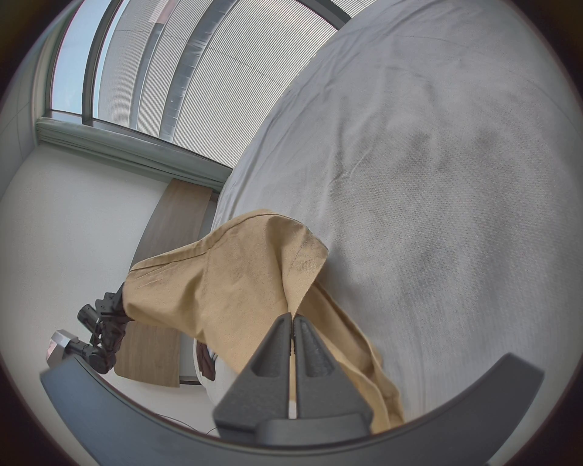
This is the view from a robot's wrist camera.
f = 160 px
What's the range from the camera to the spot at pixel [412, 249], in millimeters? 98 mm.
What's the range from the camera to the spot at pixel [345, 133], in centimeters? 19.0 cm.
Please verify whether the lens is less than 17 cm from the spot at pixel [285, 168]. No.
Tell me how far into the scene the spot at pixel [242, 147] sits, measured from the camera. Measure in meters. 1.148 m.
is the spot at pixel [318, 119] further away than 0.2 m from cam Yes.
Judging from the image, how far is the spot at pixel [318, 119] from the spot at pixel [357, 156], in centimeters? 16.9 cm.
